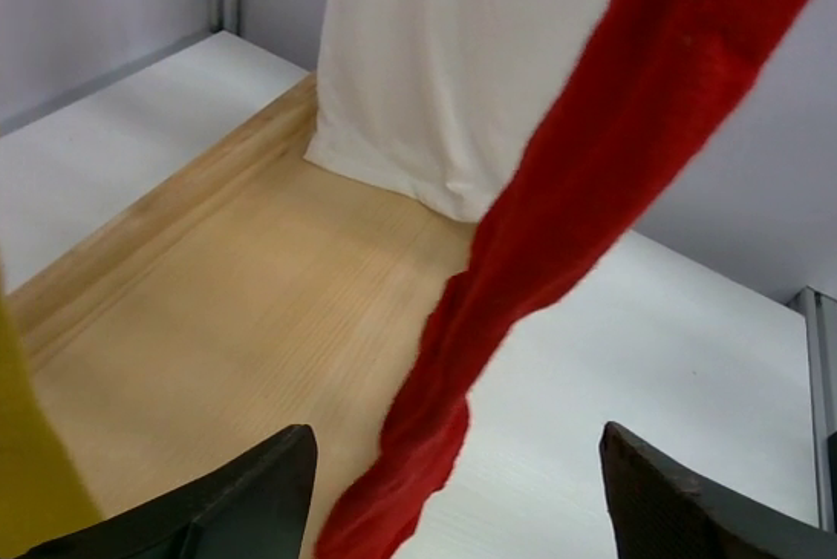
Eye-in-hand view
Along the direction of approach, how far does the white garment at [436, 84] lie ahead of the tips?
A. 72.6 cm B. 134.4 cm C. 248.9 cm D. 39.2 cm
D.

distance left right from fingers to the white garment? Give it in cm.
Left by 1.3 cm

